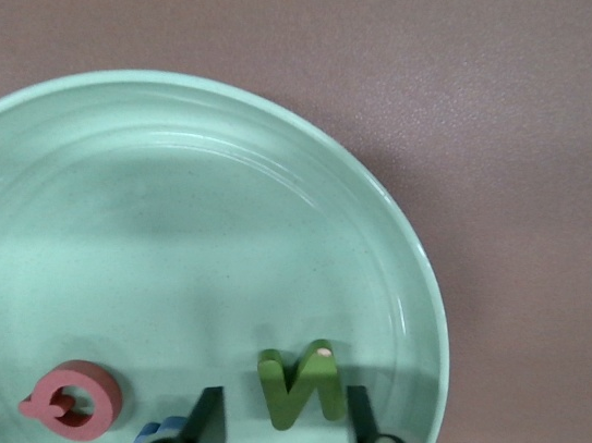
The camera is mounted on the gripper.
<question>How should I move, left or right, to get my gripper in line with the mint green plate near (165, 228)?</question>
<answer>From what I can see, left.</answer>
